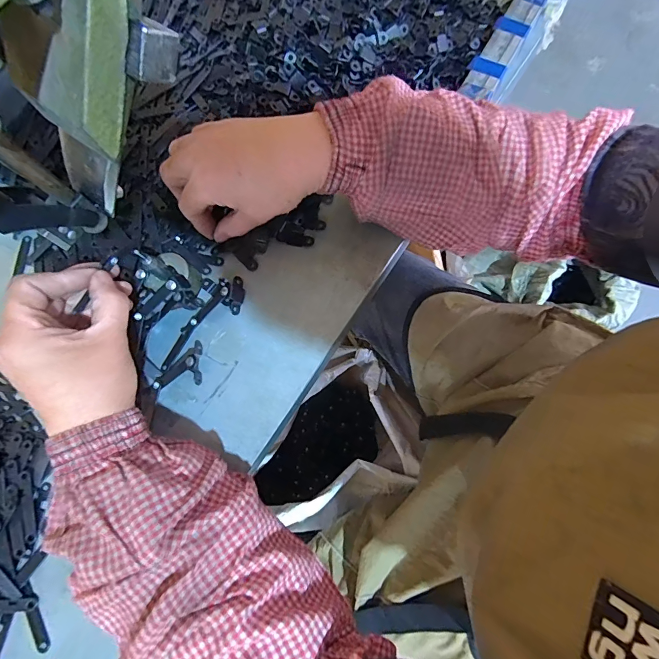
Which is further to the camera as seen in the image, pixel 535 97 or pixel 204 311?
pixel 535 97

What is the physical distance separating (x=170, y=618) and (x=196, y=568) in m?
0.025

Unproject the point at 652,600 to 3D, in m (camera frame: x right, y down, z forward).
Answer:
(0.144, 0.121, 0.173)

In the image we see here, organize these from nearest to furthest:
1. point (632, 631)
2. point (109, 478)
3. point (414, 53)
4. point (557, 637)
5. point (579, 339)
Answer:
point (632, 631), point (557, 637), point (109, 478), point (414, 53), point (579, 339)

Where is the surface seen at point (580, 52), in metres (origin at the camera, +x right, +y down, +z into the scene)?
(0.923, -1.021, 1.378)

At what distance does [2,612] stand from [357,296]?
0.349m

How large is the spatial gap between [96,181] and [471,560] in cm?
38.7

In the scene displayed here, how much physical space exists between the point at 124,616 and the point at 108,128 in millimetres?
268

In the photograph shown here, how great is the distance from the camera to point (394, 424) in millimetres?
588

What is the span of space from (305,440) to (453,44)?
739 millimetres

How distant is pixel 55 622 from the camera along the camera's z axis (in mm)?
293

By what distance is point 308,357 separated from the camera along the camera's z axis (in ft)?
1.066

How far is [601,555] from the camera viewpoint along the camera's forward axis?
198 millimetres

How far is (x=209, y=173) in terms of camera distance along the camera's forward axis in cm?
26.4

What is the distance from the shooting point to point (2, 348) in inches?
9.03

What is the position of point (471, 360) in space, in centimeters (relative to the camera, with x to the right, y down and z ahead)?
(18.1, 3.9, 49.1)

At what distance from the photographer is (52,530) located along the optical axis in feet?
0.808

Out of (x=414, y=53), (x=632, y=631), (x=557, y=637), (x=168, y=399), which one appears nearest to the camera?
(x=632, y=631)

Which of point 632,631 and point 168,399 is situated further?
point 168,399

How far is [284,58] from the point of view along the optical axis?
361 millimetres

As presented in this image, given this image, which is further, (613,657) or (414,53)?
(414,53)

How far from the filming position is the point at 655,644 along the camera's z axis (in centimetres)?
16.5

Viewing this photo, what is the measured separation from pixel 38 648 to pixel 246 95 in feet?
1.545
